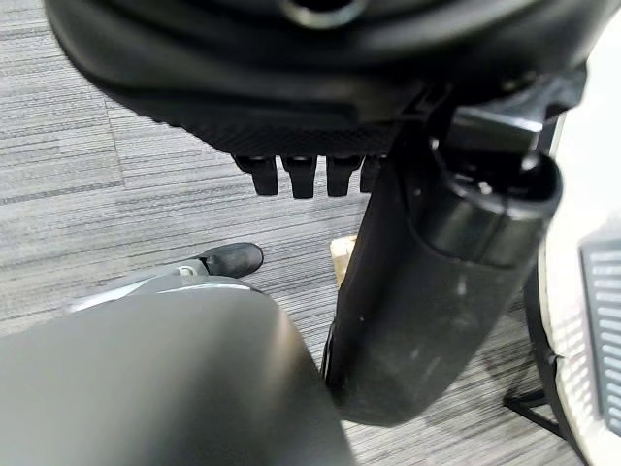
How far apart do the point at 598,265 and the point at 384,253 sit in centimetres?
36.1

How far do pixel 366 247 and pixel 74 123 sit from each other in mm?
683

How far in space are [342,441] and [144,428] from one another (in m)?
0.044

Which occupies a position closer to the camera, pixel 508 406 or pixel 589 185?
pixel 589 185

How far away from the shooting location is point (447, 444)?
0.686 metres

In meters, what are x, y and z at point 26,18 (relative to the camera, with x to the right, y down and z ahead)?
(-0.539, -0.407, 0.507)

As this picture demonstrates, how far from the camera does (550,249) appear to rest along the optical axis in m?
0.311

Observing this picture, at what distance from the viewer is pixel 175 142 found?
559 millimetres

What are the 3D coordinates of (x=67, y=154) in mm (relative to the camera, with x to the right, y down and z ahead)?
(-456, -159, 518)

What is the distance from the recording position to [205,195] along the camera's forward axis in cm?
56.9

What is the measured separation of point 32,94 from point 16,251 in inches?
10.90

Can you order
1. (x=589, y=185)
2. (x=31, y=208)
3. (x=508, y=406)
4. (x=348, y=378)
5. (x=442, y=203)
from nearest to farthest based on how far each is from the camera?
1. (x=442, y=203)
2. (x=348, y=378)
3. (x=589, y=185)
4. (x=31, y=208)
5. (x=508, y=406)

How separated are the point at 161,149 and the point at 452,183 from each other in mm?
627

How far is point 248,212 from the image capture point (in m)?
0.587

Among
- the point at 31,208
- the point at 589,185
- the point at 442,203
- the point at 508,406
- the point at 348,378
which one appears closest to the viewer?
the point at 442,203

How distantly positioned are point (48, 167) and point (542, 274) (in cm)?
76.1

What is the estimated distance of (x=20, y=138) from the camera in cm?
50.1

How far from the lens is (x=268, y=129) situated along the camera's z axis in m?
0.064

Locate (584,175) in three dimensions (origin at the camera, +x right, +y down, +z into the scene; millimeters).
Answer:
(287, -77, 324)

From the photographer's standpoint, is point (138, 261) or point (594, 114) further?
point (138, 261)

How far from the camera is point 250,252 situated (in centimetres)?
56.8

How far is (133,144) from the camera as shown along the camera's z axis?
0.543 meters

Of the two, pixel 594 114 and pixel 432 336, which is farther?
pixel 594 114
